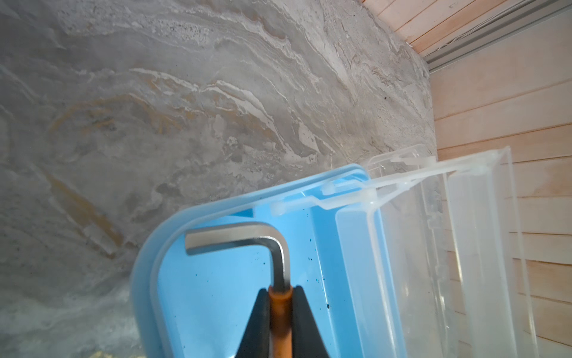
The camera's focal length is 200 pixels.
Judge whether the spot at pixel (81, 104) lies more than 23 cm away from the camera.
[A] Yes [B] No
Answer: B
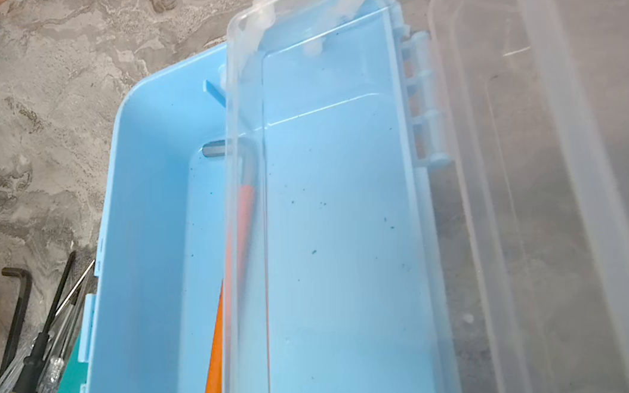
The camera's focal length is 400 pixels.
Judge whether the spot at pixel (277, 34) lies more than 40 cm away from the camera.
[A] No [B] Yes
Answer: A
